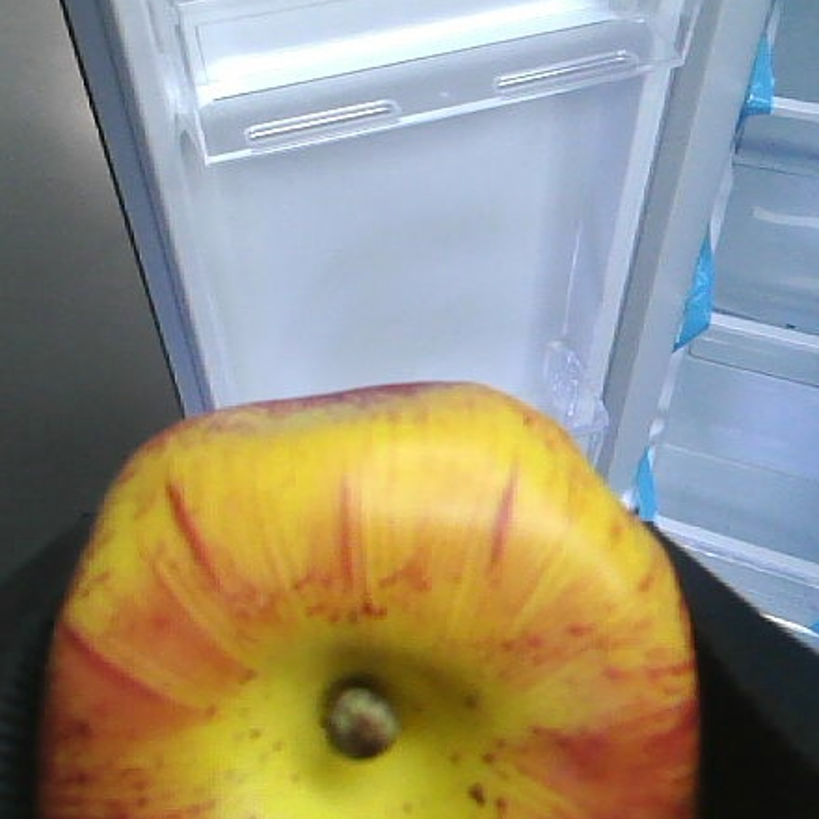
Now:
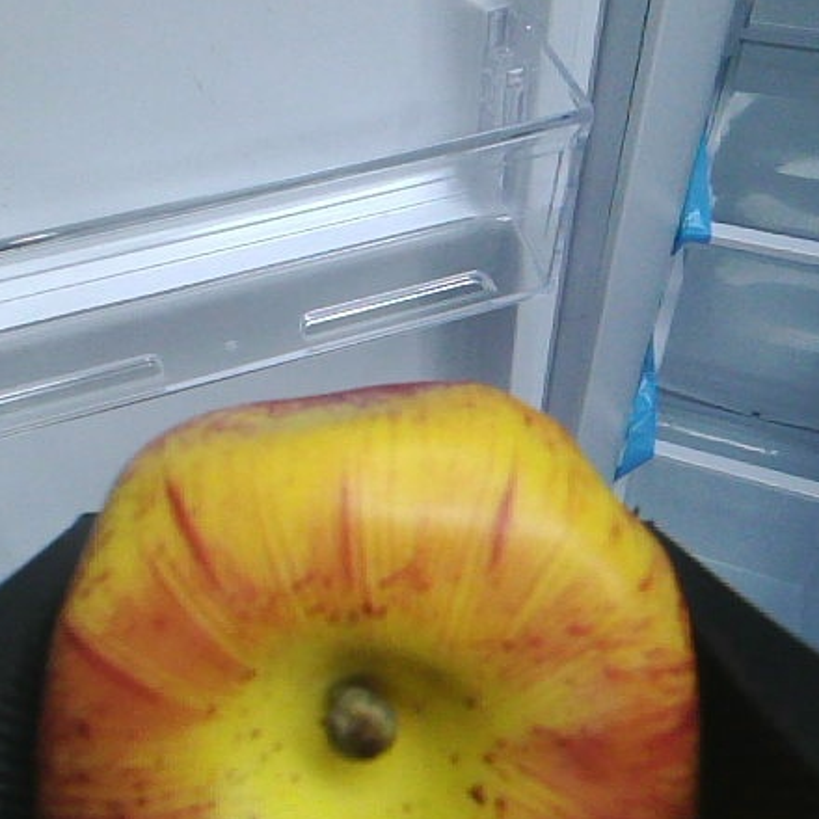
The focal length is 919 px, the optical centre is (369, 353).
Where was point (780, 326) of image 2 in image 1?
[818, 239]
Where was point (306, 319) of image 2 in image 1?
[498, 80]
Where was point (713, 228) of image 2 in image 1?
[774, 101]
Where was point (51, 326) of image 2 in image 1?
[310, 83]
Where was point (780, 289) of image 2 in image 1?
out of view
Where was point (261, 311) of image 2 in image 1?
[464, 75]
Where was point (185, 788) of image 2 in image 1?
moved
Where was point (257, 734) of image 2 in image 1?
moved
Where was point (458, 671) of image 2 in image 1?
moved
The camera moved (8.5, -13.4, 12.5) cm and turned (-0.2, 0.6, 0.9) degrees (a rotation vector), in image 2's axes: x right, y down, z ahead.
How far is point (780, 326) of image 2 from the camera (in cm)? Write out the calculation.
In image 1: (818, 239)
Lens distortion: small
Without the rotation = (818, 239) rotated by (0.2, -0.6, -0.9) degrees = (804, 229)
Disparity in y = 229 - 326 = -97 px
Pixels from centre = 229 - 353 = -124 px
Depth = (focal length * move down - pixels from centre * move ahead) / disparity = (919 * (-13.4) - (-124) * 12.5) / (-97) = (-12314.6 - (-1550)) / (-97) = -10764.6 / (-97) = 111.0 cm
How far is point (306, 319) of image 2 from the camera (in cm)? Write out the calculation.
In image 1: (498, 80)
Lens distortion: small
Without the rotation = (498, 80) rotated by (0.2, -0.6, -0.9) degrees = (484, 75)
Disparity in y = 75 - 319 = -244 px
Pixels from centre = 75 - 353 = -278 px
Depth = (focal length * move down - pixels from centre * move ahead) / disparity = (919 * (-13.4) - (-278) * 12.5) / (-244) = (-12314.6 - (-3475)) / (-244) = -8839.6 / (-244) = 36.2 cm
